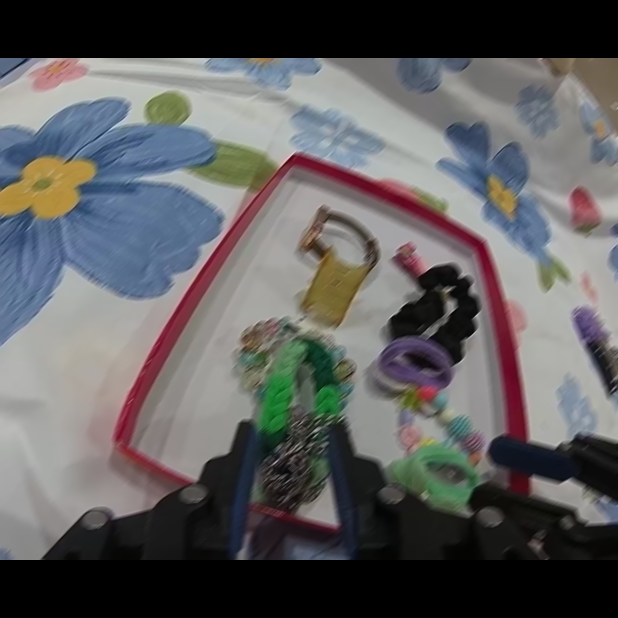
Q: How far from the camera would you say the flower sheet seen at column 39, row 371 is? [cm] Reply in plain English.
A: The distance from the camera to the flower sheet seen at column 39, row 371 is 11.0 cm.
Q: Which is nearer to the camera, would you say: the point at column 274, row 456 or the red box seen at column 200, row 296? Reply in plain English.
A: From the camera's viewpoint, the closer of the point at column 274, row 456 and the red box seen at column 200, row 296 is the point at column 274, row 456.
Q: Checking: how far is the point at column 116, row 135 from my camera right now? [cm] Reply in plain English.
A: Looking through the camera, the point at column 116, row 135 is about 22.5 cm away.
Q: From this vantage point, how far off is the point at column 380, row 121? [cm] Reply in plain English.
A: The estimated depth of the point at column 380, row 121 from the camera is 39.1 cm.
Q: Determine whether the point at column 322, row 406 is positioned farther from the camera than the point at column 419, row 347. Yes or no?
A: No.
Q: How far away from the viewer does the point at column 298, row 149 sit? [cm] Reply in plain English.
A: The camera is separated from the point at column 298, row 149 by 32.9 cm.
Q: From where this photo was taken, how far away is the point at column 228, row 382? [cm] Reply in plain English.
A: In camera coordinates, the point at column 228, row 382 has a depth of 15.5 cm.
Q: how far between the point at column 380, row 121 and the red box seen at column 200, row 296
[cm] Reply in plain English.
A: Between the point at column 380, row 121 and the red box seen at column 200, row 296, the distance is 37.0 cm.
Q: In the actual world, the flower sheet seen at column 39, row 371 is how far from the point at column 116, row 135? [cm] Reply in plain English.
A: The straight-line distance between the flower sheet seen at column 39, row 371 and the point at column 116, row 135 is 22.0 cm.
